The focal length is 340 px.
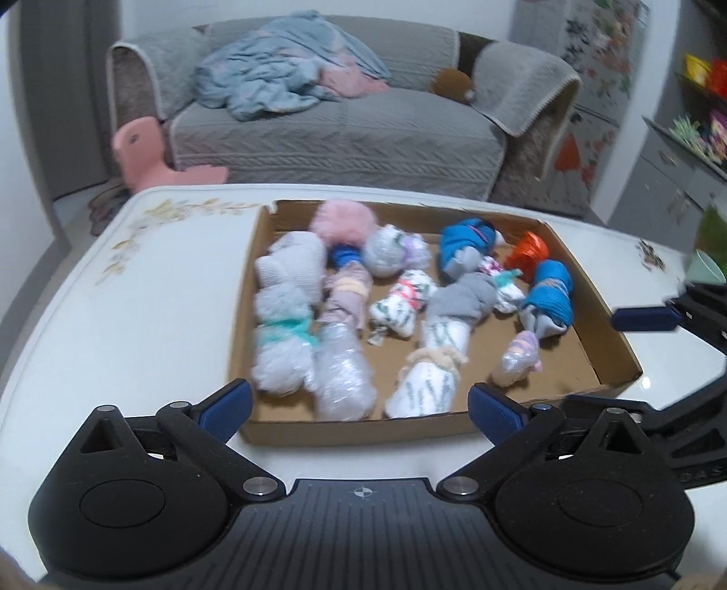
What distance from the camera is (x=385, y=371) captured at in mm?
257

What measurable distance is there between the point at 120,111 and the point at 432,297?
1242mm

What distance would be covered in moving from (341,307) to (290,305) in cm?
4.4

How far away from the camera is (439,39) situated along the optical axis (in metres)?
1.17

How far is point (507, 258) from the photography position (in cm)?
34.5

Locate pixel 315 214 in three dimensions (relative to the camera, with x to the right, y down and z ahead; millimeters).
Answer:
(-48, -95, 334)

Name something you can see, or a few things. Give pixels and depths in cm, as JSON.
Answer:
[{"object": "grey sofa", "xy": [336, 132], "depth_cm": 97.3}, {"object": "blue blanket", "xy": [277, 82], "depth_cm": 93.2}]

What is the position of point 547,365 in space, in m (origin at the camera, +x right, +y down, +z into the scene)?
(0.167, 0.052, 0.273)

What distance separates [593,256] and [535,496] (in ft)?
1.63

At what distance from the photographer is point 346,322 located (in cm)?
25.7

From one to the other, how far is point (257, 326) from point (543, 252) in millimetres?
287

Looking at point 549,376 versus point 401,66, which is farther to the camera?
point 401,66

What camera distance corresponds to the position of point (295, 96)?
959 millimetres

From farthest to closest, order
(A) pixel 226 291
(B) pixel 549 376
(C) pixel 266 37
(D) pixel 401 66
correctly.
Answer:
(D) pixel 401 66 → (C) pixel 266 37 → (A) pixel 226 291 → (B) pixel 549 376

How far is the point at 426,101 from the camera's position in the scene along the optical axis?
115.6 centimetres

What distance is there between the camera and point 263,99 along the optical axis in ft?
2.94

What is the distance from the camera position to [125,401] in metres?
0.21

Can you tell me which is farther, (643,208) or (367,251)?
(643,208)
